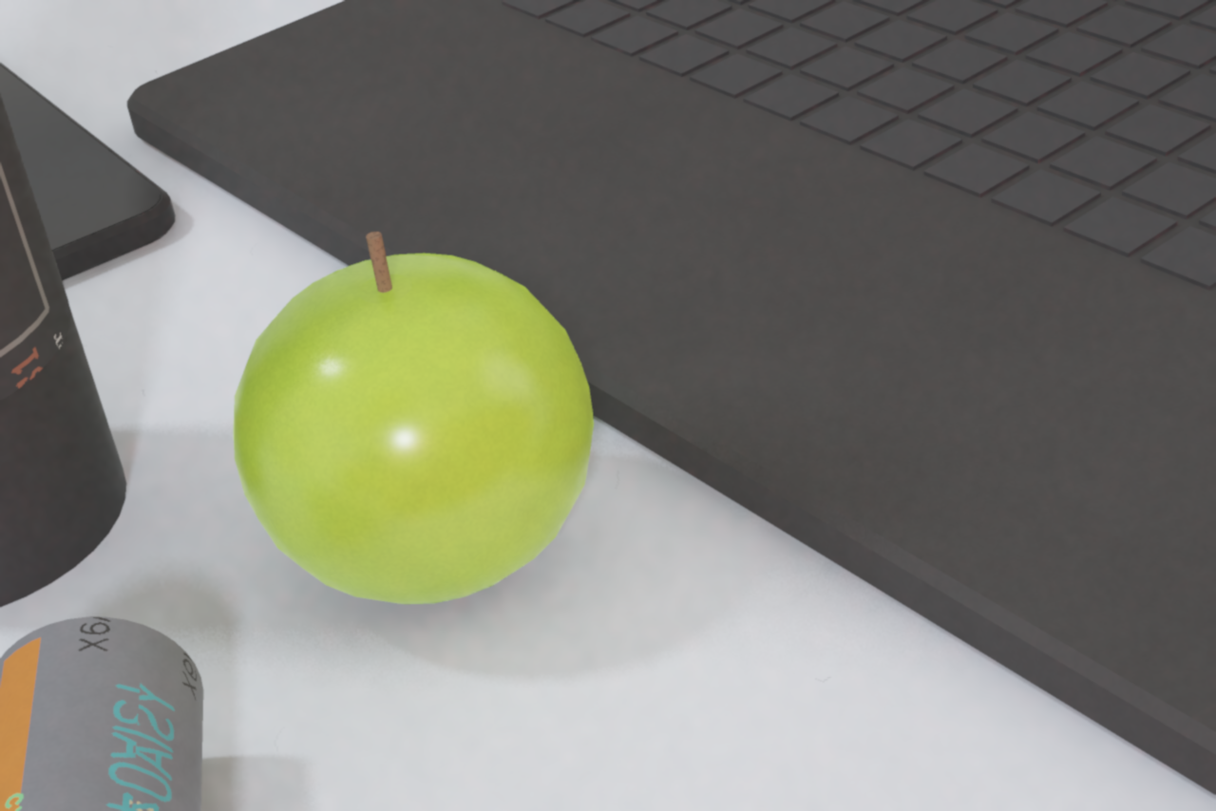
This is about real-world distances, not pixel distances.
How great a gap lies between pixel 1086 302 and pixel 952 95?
9.1 centimetres

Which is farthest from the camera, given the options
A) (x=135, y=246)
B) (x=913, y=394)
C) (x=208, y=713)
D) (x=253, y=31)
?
(x=253, y=31)

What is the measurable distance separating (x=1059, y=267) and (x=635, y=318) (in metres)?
0.085

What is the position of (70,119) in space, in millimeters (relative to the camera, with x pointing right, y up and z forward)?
(-140, 75, 492)

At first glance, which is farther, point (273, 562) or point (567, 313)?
point (567, 313)

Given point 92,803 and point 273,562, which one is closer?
point 92,803

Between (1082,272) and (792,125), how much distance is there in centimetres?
9.0

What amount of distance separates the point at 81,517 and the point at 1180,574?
0.195 meters

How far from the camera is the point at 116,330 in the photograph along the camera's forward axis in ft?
1.372

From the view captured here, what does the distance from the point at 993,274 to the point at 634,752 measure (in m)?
0.134

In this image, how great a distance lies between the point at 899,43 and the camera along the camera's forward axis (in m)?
0.463

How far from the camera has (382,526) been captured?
29.9cm

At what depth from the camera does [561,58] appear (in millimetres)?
479

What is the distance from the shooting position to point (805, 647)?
1.023 ft

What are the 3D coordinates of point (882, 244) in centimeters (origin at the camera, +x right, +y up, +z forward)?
(5.7, 3.3, 38.9)

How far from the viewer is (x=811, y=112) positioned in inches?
17.33

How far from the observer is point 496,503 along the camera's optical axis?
0.302 m

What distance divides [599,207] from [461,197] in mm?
33

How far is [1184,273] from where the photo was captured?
1.201 ft

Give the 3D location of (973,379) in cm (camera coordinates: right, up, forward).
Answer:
(6.7, 0.5, 34.7)

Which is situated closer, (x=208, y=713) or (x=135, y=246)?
(x=208, y=713)

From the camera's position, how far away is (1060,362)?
0.349 meters

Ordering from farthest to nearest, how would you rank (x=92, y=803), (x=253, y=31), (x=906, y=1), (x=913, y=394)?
(x=253, y=31) > (x=906, y=1) > (x=913, y=394) > (x=92, y=803)
